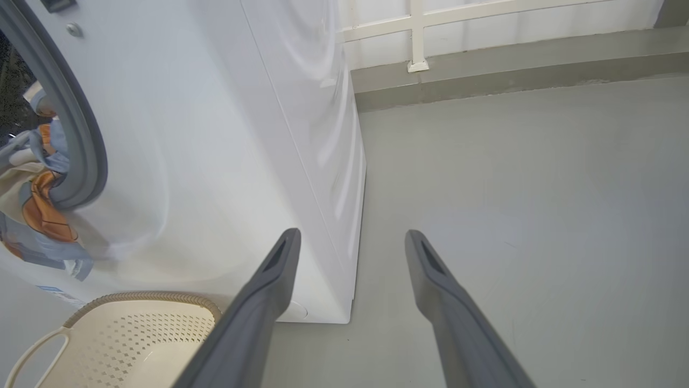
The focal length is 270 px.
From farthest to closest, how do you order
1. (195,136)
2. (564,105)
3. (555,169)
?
(564,105) > (555,169) > (195,136)

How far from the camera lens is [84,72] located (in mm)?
160

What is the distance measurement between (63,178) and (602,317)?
617 millimetres

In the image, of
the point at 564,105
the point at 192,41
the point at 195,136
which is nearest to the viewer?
the point at 192,41

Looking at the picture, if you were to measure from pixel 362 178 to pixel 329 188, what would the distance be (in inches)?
9.85

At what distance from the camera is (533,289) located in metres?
0.350

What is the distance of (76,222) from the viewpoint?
284 mm

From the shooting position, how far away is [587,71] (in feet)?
2.112

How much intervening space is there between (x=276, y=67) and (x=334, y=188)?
16.1 centimetres

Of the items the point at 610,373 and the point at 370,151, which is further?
the point at 370,151

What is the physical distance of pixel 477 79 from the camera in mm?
692

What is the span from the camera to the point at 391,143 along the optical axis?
0.651 metres

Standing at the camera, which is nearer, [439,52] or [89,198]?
[89,198]

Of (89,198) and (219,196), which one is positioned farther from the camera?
(89,198)

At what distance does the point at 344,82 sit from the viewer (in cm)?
41.9

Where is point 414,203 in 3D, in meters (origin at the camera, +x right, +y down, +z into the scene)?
(0.134, 0.021, 0.504)

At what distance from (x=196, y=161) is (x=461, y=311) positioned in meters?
0.175

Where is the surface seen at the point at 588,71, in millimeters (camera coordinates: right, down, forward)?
(617, -307, 642)

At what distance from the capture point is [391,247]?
448 millimetres

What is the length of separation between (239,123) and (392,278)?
33.8 cm

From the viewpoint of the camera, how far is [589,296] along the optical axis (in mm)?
325

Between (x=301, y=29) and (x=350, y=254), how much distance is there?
0.285 m

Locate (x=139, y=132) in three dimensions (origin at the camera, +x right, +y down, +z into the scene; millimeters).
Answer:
(-141, -41, 177)
